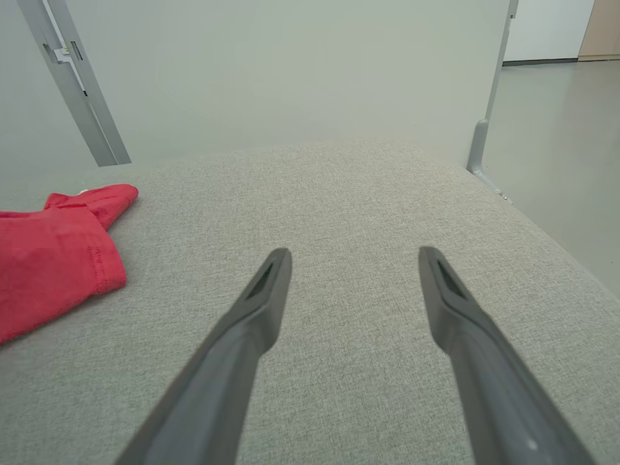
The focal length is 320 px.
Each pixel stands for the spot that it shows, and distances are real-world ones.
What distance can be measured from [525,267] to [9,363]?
0.378 meters

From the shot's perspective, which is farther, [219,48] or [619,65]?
[619,65]

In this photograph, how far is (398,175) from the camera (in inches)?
14.94

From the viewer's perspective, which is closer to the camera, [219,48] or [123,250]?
[123,250]

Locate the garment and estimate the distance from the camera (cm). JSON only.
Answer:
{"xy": [27, 258], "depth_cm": 23.8}

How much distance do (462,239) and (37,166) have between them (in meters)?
0.913

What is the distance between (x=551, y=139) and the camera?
1.827 m

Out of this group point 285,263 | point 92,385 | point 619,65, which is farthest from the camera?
point 619,65

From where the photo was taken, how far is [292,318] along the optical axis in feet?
0.738

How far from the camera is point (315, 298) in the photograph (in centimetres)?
23.6

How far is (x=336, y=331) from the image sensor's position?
0.215 m

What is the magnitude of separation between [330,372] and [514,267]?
0.176 metres

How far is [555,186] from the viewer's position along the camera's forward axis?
4.510ft

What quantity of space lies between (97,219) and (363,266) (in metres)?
0.238

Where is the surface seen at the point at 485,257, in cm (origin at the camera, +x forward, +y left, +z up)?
(25.9, -15.0, -2.2)

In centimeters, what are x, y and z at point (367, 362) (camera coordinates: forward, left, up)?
(19.7, -3.7, -8.2)

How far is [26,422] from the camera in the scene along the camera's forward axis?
18.7cm

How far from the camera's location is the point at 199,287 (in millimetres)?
252
